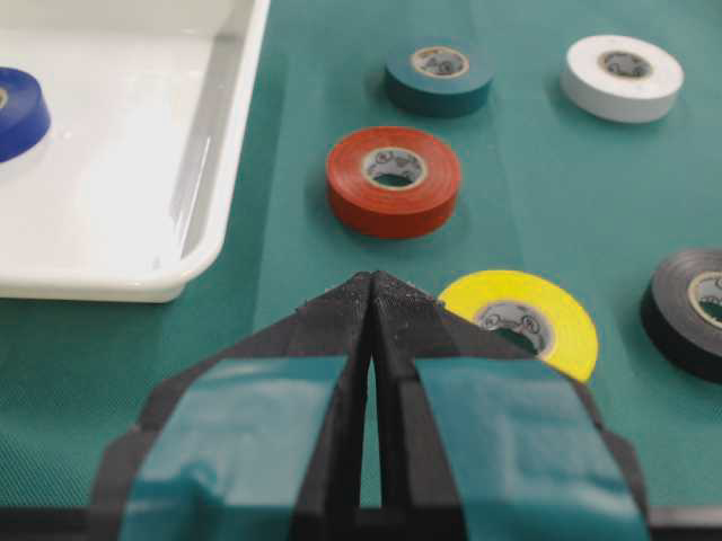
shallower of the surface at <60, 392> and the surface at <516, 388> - the surface at <516, 388>
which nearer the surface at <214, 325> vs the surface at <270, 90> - the surface at <214, 325>
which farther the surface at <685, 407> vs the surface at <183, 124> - the surface at <183, 124>
